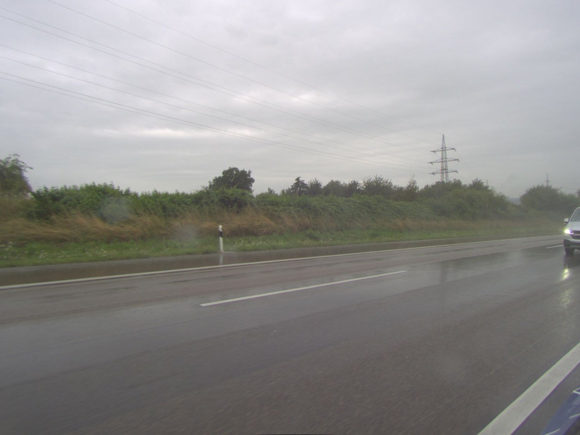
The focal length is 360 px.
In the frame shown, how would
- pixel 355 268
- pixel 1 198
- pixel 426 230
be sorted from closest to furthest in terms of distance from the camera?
pixel 355 268 < pixel 1 198 < pixel 426 230

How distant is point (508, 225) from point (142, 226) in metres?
40.2

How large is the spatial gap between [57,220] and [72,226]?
56cm

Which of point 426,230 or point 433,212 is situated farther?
point 433,212

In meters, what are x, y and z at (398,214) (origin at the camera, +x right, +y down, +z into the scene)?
(9.09, -0.23, 29.91)

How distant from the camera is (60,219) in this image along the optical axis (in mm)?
14541

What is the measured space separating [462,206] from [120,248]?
1458 inches

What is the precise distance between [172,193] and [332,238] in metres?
9.56

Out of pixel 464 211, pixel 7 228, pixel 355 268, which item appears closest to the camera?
pixel 355 268

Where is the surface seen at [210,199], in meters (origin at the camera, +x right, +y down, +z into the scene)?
(-4.55, -1.02, 20.65)

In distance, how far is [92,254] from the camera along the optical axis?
1211 cm

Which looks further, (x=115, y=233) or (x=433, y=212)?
(x=433, y=212)

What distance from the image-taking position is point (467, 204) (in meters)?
39.9

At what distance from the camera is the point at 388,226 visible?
1066 inches

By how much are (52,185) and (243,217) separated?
904cm

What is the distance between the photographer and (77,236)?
46.9 feet

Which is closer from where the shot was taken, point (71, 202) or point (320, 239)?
point (71, 202)

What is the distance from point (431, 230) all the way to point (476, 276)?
22457mm

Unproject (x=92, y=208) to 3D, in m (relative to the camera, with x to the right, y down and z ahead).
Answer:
(-8.90, -0.41, 16.34)

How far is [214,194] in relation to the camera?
21126 mm

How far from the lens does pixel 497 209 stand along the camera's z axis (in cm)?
4646

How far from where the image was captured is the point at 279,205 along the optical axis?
2370 cm

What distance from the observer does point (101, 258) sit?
39.4ft
